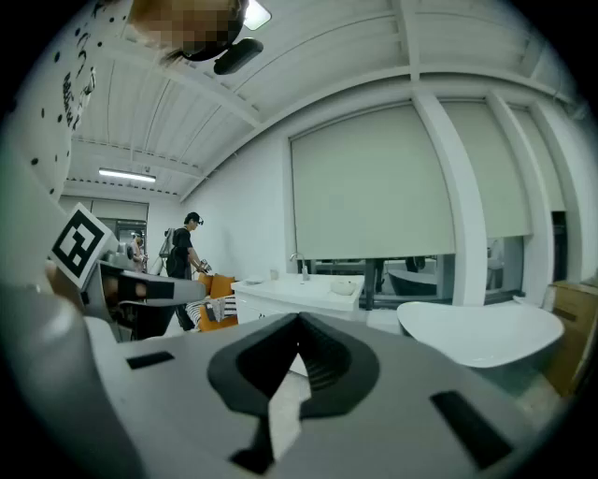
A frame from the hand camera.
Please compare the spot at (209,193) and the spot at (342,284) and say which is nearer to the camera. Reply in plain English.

The spot at (342,284) is nearer the lens.

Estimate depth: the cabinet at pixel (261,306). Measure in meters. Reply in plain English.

Around 0.98 meters.

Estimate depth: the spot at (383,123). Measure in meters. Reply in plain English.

It's roughly 1.09 meters from the lens.

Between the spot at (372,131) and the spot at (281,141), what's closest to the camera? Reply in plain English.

The spot at (372,131), it seems.

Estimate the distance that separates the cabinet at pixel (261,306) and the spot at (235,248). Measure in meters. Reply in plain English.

Somewhere around 1.17 meters.

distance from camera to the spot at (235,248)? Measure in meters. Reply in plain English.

1.90 meters or so.

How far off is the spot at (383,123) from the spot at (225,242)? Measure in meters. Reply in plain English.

They're about 2.57 meters apart.

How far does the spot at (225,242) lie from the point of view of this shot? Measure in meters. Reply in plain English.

I'd say 2.05 meters.

